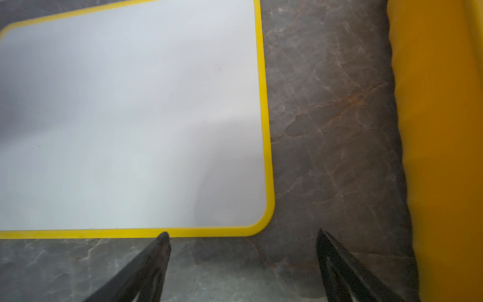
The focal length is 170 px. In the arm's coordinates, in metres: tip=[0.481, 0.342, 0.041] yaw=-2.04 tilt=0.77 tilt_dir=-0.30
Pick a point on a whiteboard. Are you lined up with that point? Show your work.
Whiteboard: pixel (134, 132)
Going straight down, the gripper lands at: (248, 236)
Gap right in the image ≈ -0.094 m
Gap up in the image ≈ 0.072 m
Image right, in the arm's axes = (cos(yaw), sin(yaw)) = (cos(-2.04), sin(-2.04)) = (-0.452, -0.892)
Image up, in the arm's axes = (-sin(yaw), cos(yaw)) = (0.892, -0.452)
Move = gap right × image right + gap up × image up = -0.094 × (-0.452, -0.892) + 0.072 × (0.892, -0.452) = (0.107, 0.051) m
New position = tip + move = (0.481, 0.342) + (0.107, 0.051) = (0.588, 0.393) m
Distance to move = √(0.107² + 0.051²) = 0.119 m
Lined up (within 0.02 m)? 0.119 ≥ 0.02, so no
